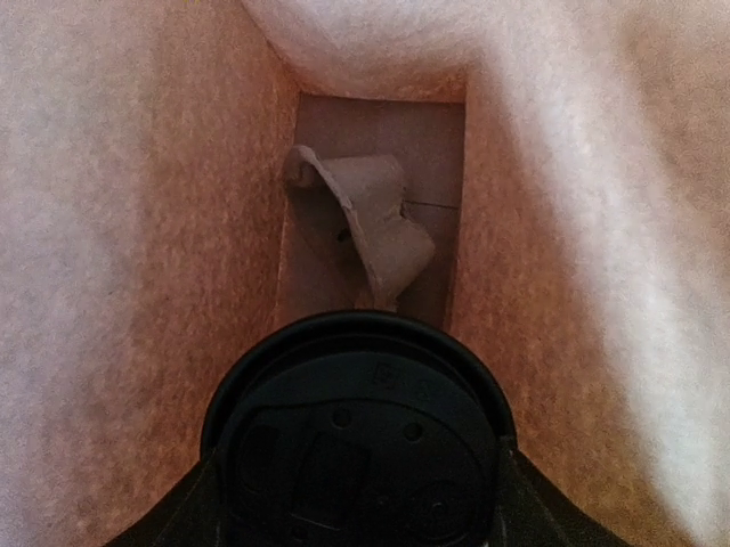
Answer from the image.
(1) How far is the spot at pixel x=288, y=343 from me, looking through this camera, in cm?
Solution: around 9 cm
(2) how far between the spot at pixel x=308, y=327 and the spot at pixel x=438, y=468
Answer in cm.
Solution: around 4 cm
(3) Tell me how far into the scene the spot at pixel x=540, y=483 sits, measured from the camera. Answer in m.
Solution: around 0.06 m
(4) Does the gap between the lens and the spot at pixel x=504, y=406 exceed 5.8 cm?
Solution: yes
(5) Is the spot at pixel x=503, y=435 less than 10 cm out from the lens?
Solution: yes
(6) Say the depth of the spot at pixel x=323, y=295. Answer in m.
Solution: around 0.24 m
